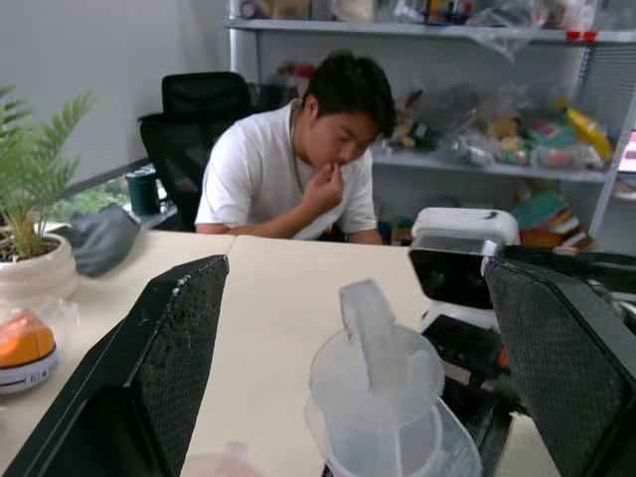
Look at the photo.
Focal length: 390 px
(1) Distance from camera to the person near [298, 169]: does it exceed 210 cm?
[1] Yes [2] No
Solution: [2]
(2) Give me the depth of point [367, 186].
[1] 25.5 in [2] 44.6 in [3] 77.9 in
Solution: [2]
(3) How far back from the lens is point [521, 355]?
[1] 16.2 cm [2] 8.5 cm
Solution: [2]
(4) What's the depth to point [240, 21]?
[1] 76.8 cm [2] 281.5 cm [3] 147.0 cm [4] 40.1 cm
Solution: [3]
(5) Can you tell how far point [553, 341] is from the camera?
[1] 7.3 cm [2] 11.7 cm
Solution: [1]
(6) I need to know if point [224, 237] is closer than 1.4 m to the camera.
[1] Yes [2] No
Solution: [1]
